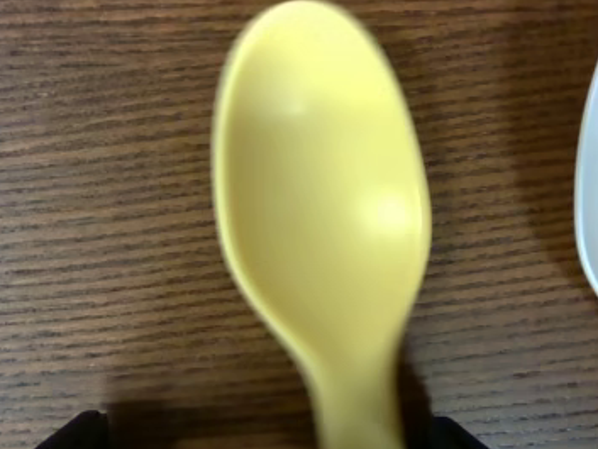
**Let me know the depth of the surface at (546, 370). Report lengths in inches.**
As far as I can tell, the surface at (546, 370) is 3.9 inches from the camera.

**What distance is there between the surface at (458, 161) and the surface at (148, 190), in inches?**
From the surface at (458, 161) to the surface at (148, 190) it is 2.1 inches.

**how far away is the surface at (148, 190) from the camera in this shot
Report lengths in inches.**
The distance between the lens and the surface at (148, 190) is 3.7 inches.

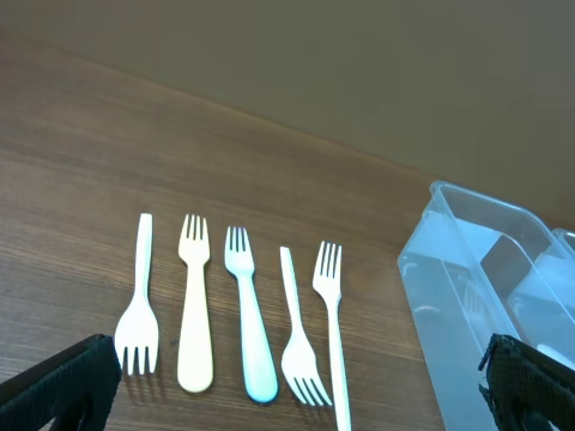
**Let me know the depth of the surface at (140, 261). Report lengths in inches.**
As far as I can tell, the surface at (140, 261) is 12.1 inches from the camera.

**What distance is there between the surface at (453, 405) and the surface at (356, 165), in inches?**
From the surface at (453, 405) to the surface at (356, 165) it is 14.4 inches.

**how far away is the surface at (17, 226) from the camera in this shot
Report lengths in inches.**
The distance between the lens and the surface at (17, 226) is 11.8 inches.

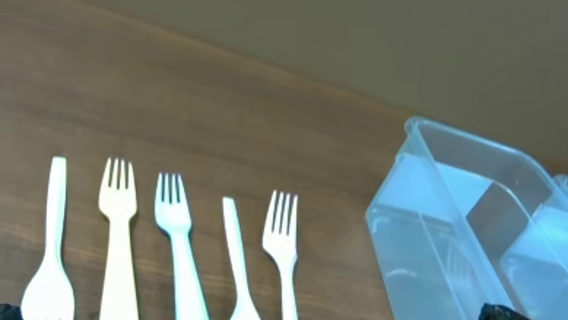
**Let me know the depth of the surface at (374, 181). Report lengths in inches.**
As far as I can tell, the surface at (374, 181) is 19.1 inches from the camera.

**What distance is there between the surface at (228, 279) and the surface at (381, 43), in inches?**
From the surface at (228, 279) to the surface at (381, 43) it is 15.8 inches.

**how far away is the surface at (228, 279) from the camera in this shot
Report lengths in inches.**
The distance between the lens and the surface at (228, 279) is 12.3 inches.

